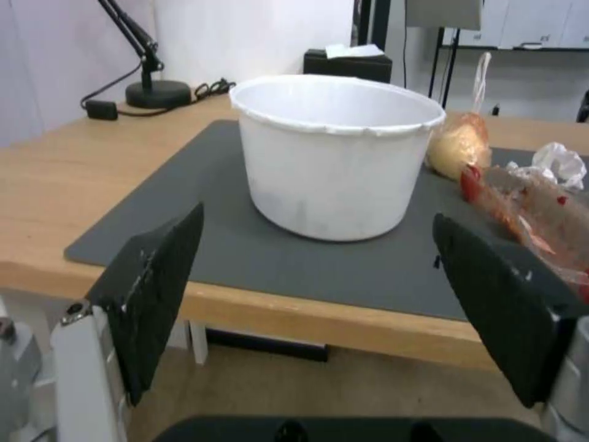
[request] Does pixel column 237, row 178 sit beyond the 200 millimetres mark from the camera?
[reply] Yep.
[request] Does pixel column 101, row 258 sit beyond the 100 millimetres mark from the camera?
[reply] Yep.
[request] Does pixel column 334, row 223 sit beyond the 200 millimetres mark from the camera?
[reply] Yep.
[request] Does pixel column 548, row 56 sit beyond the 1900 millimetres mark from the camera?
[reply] Yep.
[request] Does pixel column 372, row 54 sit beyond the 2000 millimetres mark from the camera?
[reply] Nope.
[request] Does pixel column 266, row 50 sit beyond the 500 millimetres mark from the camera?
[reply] Yep.
